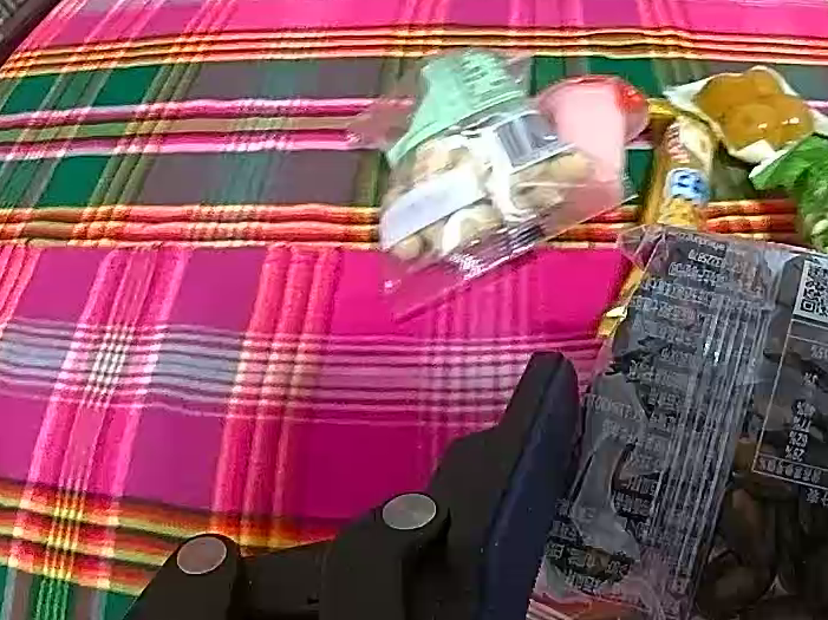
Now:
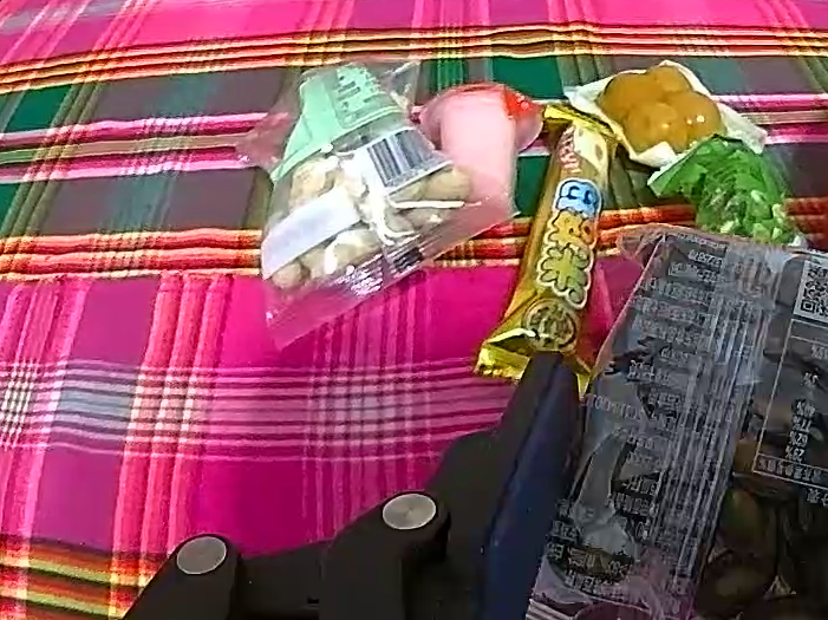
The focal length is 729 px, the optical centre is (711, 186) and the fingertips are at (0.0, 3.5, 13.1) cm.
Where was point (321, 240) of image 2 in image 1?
[444, 214]
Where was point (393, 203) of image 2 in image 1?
[518, 182]
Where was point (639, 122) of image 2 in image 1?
[738, 120]
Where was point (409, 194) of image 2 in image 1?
[532, 174]
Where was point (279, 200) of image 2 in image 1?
[400, 175]
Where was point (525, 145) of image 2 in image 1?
[631, 138]
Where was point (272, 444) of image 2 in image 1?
[385, 409]
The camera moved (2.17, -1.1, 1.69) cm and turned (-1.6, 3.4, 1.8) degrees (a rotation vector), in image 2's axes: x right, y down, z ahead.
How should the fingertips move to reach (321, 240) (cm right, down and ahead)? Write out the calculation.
Same point in image 1: (444, 214)
Lens distortion: too large to triangulate
Estimated depth ≈ 19.8 cm
Right of the camera ≈ -11.8 cm
Down from the camera ≈ 1.6 cm
Offset = (right, down, depth) − fingertips = (-11.8, 1.6, 19.8) − (0.0, 3.5, 13.1) = (-11.8, -1.9, 6.7) cm
Between the fingers? no
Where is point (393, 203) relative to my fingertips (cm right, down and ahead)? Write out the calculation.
Same point in image 1: (518, 182)
Lens distortion: too large to triangulate
Estimated depth ≈ 21.0 cm
Right of the camera ≈ -9.8 cm
Down from the camera ≈ 0.5 cm
Offset = (right, down, depth) − fingertips = (-9.8, 0.5, 21.0) − (0.0, 3.5, 13.1) = (-9.8, -3.0, 7.9) cm
Between the fingers? no
